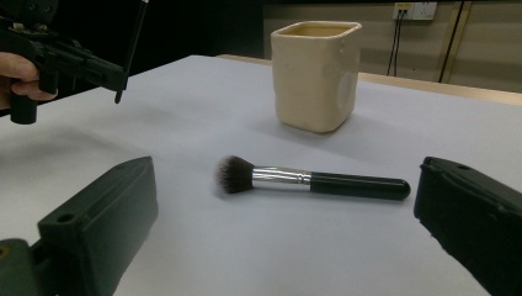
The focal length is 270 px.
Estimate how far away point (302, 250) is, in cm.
18.6
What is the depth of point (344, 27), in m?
0.303
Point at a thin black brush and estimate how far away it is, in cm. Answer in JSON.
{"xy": [238, 175], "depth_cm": 23.3}
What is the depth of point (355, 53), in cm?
28.7
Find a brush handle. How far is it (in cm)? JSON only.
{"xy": [384, 188], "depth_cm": 21.2}
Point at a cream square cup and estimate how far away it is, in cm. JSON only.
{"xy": [315, 46], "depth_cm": 25.5}
